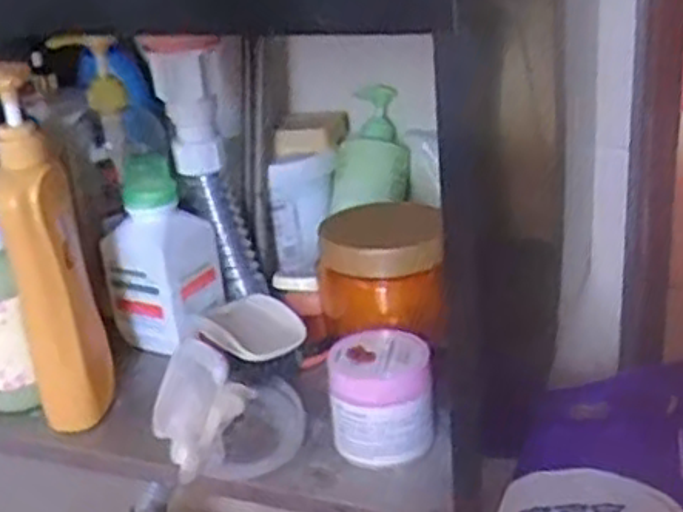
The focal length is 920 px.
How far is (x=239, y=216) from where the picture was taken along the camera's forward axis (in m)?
0.832

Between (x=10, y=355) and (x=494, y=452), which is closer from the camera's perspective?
(x=10, y=355)

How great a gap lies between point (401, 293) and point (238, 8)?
28.3 centimetres

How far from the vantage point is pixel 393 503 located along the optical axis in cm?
60.0

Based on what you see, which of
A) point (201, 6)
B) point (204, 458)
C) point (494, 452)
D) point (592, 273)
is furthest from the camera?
point (592, 273)

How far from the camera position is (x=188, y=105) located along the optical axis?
764 millimetres

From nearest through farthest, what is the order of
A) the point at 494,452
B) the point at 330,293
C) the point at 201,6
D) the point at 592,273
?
1. the point at 330,293
2. the point at 201,6
3. the point at 494,452
4. the point at 592,273

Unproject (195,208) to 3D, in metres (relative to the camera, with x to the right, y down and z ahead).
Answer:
(-0.129, -0.041, 0.813)

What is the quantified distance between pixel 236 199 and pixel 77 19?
0.233 metres

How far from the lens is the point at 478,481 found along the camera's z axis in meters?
0.903

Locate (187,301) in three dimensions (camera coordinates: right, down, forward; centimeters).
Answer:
(-13.5, 4.0, 80.9)

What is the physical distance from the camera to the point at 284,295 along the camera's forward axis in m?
0.793

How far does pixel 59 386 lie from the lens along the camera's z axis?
0.684 metres

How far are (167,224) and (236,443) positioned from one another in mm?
219

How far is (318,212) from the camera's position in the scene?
90.0cm

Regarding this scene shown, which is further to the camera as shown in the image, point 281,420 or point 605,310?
point 605,310

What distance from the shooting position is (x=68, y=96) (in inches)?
36.23

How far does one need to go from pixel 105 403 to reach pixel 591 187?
618 millimetres

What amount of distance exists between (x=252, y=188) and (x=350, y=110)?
17.4cm

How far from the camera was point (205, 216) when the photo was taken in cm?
80.8

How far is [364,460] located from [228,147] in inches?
12.52

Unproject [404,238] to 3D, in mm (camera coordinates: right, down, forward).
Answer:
(49, -14, 718)

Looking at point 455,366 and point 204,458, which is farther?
point 455,366
